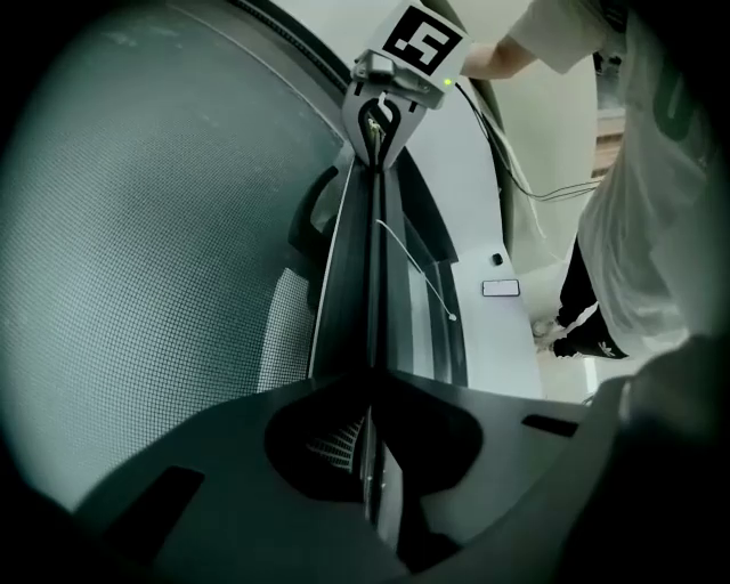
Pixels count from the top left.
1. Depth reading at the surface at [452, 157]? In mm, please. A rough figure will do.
Around 429 millimetres.
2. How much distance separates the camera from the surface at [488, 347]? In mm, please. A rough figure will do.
Around 605 millimetres.
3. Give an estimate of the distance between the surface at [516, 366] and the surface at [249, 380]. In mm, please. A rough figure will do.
They're about 820 millimetres apart.
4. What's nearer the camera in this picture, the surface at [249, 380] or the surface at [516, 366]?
Going with the surface at [249, 380].
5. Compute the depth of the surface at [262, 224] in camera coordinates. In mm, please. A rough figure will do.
That's 148 millimetres.
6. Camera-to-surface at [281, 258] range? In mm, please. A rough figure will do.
Around 157 millimetres.
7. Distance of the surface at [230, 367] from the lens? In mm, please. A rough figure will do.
I'd say 102 millimetres.
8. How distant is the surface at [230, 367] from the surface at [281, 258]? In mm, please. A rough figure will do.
roughly 105 millimetres
